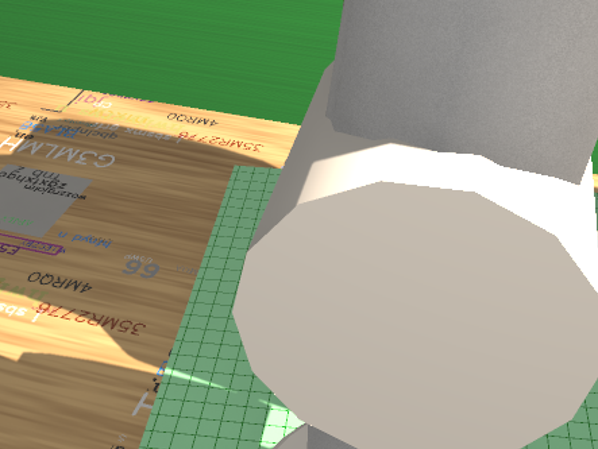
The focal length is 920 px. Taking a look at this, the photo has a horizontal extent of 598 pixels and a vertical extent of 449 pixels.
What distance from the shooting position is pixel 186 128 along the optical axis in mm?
690

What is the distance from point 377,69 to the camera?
0.23m

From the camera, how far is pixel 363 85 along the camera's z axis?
0.23 metres

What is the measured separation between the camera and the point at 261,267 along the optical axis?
9.41 inches

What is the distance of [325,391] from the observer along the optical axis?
261 mm
